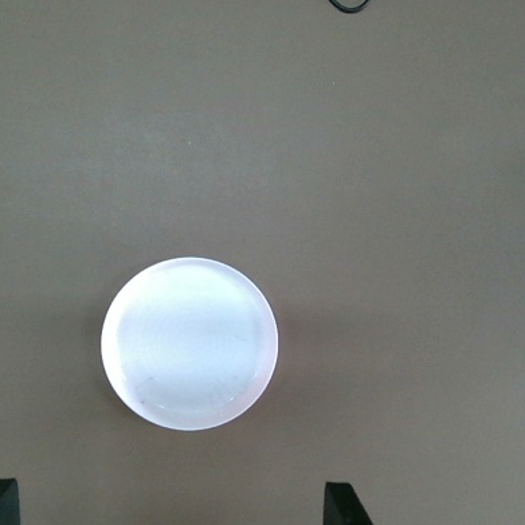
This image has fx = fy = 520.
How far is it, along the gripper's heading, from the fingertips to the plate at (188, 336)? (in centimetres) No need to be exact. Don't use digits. forty centimetres
